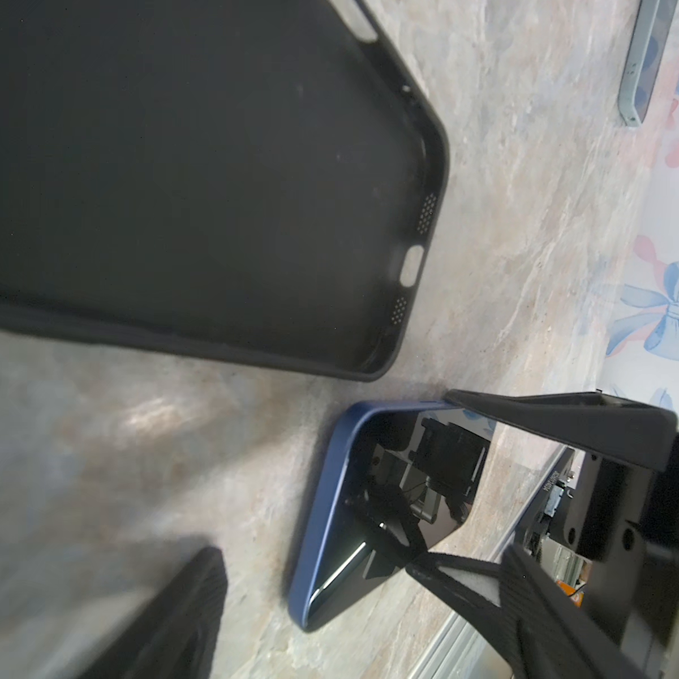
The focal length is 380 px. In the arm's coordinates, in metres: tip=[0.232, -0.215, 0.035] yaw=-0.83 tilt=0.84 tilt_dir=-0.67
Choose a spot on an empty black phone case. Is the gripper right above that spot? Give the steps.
Empty black phone case: pixel (123, 176)
Going straight down, the gripper lands at: (285, 508)
Gap right in the image ≈ -0.028 m
Gap up in the image ≈ 0.083 m
Image right, in the arm's axes = (cos(yaw), sin(yaw)) = (cos(-0.83), sin(-0.83)) = (0.675, -0.738)
Image up, in the arm's axes = (-sin(yaw), cos(yaw)) = (0.738, 0.675)
Move = gap right × image right + gap up × image up = -0.028 × (0.675, -0.738) + 0.083 × (0.738, 0.675) = (0.042, 0.077) m
New position = tip + move = (0.232, -0.215) + (0.042, 0.077) = (0.274, -0.138) m
Length of the move = √(0.042² + 0.077²) = 0.088 m
Lined up (within 0.02 m)? 0.088 ≥ 0.02, so no
